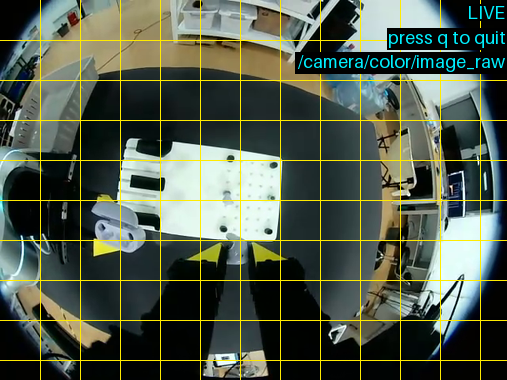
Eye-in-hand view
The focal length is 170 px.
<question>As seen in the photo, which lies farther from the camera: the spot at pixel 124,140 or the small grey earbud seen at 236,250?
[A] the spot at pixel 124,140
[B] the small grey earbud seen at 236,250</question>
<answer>A</answer>
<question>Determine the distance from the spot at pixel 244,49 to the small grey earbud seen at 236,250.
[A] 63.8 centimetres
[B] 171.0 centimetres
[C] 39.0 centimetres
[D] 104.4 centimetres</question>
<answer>B</answer>
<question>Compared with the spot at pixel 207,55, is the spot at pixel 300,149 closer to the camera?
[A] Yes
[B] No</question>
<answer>A</answer>
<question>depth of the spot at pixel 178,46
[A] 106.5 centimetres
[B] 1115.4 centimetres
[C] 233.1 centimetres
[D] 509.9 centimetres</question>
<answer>A</answer>
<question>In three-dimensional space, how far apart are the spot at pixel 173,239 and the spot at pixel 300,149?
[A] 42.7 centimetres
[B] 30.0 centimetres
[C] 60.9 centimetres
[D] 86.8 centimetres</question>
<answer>B</answer>
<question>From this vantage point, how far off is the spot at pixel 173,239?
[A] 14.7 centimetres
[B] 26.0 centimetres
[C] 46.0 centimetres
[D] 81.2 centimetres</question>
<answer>B</answer>
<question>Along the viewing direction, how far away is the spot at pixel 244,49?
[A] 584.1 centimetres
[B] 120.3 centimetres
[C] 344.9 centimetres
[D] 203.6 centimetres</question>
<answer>B</answer>
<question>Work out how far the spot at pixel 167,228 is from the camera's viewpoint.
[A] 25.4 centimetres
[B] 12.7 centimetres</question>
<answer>A</answer>
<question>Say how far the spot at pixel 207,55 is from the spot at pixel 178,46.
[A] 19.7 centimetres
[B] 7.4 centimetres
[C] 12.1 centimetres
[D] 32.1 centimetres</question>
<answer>D</answer>
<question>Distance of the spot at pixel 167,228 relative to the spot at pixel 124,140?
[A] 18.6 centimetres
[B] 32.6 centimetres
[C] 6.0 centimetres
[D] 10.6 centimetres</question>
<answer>A</answer>
